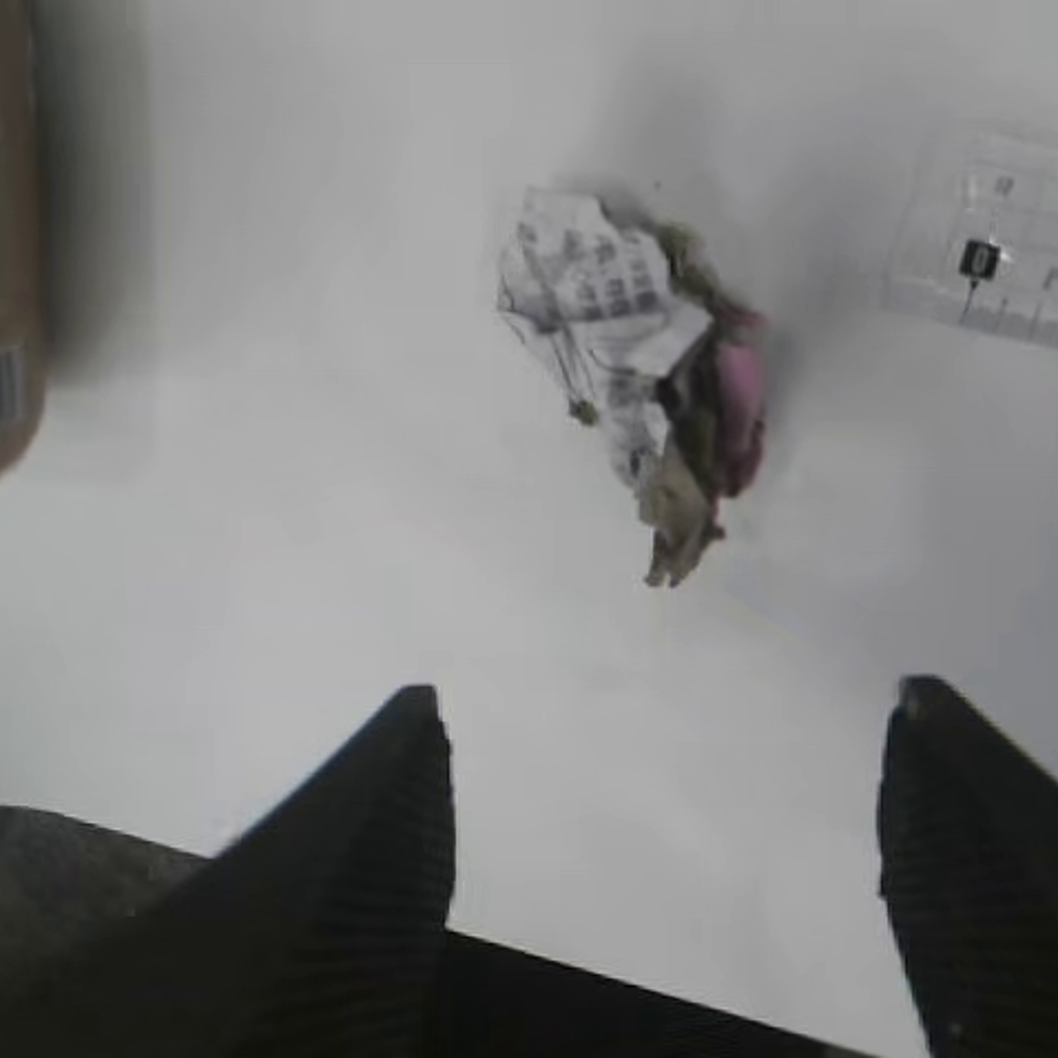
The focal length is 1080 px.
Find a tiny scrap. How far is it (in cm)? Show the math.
Pixel: (618, 306)
Edge pixels: (564, 192), (729, 496)
Size in the image = √((729 − 564)² + (496 − 192)²) = 346 px
Physical size ≈ 5.2 cm
Depth = focal length × physical size ÷ size in the image = 1080 × 5.2 ÷ 346 = 16.2 cm
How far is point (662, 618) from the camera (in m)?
0.206
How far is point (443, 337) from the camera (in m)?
0.189
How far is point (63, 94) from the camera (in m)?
0.181
